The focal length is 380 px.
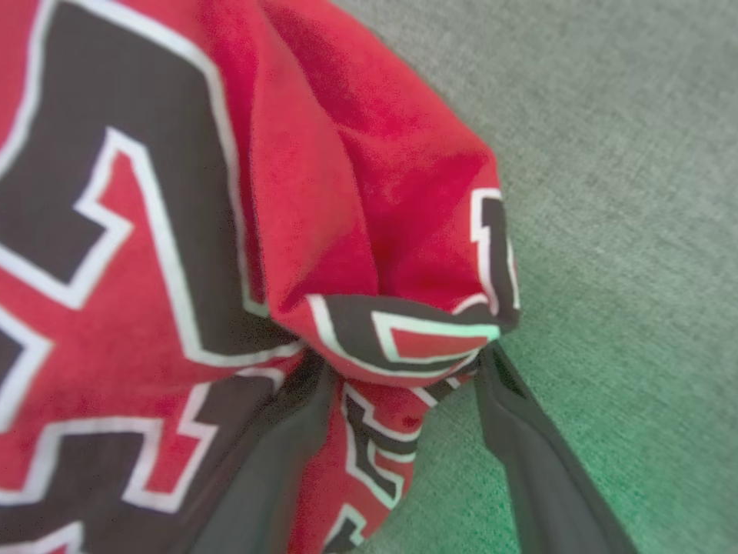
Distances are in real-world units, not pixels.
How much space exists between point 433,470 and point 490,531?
0.86 inches

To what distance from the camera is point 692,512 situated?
0.09 m

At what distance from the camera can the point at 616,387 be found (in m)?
0.09

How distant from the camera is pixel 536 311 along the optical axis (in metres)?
0.09

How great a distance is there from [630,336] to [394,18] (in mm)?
101

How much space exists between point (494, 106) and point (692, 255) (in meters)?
0.06

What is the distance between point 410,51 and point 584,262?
70 millimetres

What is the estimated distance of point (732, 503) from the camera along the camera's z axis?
8.5 cm

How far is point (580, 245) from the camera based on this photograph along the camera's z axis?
0.09 meters

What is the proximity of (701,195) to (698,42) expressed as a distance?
40 mm

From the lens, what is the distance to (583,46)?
9.1cm

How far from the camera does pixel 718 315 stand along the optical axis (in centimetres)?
8.5

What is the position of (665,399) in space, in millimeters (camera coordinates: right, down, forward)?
(74, 31, 87)

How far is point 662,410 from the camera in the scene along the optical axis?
0.09 metres

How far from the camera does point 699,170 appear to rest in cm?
8.6

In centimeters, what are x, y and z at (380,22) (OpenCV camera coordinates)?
(0.3, -6.7, 9.8)

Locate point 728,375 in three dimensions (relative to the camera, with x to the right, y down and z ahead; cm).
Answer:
(8.9, 2.5, 8.5)
